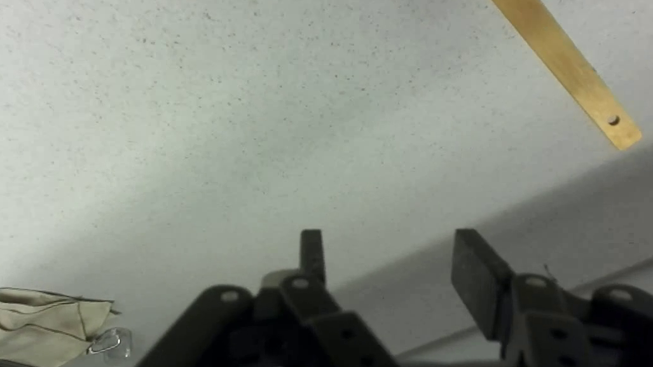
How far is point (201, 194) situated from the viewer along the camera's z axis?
475mm

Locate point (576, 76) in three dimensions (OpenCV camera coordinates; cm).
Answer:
(12.2, -5.2, 23.9)

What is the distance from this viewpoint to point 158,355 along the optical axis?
94 mm

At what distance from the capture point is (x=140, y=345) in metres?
0.700

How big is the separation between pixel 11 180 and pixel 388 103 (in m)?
0.354

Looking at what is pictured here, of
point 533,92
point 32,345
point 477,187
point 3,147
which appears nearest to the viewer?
point 3,147

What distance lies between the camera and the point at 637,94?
0.475 meters

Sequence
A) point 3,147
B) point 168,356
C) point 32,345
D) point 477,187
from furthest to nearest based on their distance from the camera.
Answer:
point 32,345 → point 477,187 → point 3,147 → point 168,356

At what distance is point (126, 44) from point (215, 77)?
70 millimetres

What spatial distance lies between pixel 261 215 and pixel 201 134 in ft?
0.434

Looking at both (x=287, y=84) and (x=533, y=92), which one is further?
(x=533, y=92)

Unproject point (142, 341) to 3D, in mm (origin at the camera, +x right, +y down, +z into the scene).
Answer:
(-281, 241, 690)

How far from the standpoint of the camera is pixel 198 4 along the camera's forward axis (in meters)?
0.333

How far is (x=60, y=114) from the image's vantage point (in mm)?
375

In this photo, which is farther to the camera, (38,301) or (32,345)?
(32,345)

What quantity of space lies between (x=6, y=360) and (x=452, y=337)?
0.649m

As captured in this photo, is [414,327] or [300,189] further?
[414,327]

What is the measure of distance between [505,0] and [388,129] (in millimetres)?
230

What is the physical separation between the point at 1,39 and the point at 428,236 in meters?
0.487

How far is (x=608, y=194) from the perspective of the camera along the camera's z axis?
0.551 meters

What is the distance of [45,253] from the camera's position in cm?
49.9

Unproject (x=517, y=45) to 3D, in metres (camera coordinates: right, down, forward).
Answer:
(0.161, -0.117, 0.409)

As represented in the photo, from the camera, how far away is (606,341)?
4.59 inches
